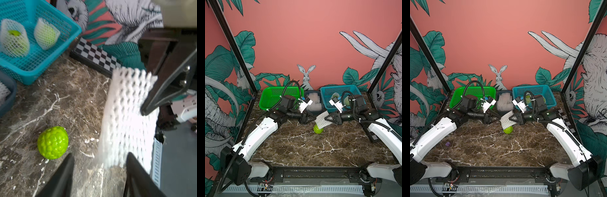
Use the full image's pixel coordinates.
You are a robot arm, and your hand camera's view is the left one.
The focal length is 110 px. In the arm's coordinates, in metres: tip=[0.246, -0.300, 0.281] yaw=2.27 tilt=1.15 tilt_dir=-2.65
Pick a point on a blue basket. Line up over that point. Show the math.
Blue basket: at (54, 56)
Where the gripper would land: (56, 175)
Gap right in the image ≈ -0.083 m
Gap up in the image ≈ 0.279 m
Image right, in the arm's axes = (cos(yaw), sin(yaw)) = (cos(2.27), sin(2.27)) = (-0.644, 0.765)
Image up, in the arm's axes = (-sin(yaw), cos(yaw)) = (-0.765, -0.644)
Move = gap right × image right + gap up × image up = -0.083 × (-0.644, 0.765) + 0.279 × (-0.765, -0.644) = (-0.160, -0.243) m
Goal = tip + move = (0.246, -0.300) + (-0.160, -0.243) = (0.086, -0.543) m
Distance to move = √((-0.160)² + (-0.243)²) = 0.291 m
Lined up before moving (within 0.02 m)? 0.291 ≥ 0.02, so no
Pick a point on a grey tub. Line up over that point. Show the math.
Grey tub: at (0, 109)
Where the gripper would land: (56, 175)
Gap right in the image ≈ -0.158 m
Gap up in the image ≈ 0.115 m
Image right, in the arm's axes = (cos(yaw), sin(yaw)) = (cos(2.27), sin(2.27)) = (-0.644, 0.765)
Image up, in the arm's axes = (-sin(yaw), cos(yaw)) = (-0.765, -0.644)
Move = gap right × image right + gap up × image up = -0.158 × (-0.644, 0.765) + 0.115 × (-0.765, -0.644) = (0.014, -0.195) m
Goal = tip + move = (0.246, -0.300) + (0.014, -0.195) = (0.260, -0.495) m
Distance to move = √(0.014² + (-0.195)²) = 0.196 m
Lined up before moving (within 0.02 m)? 0.196 ≥ 0.02, so no
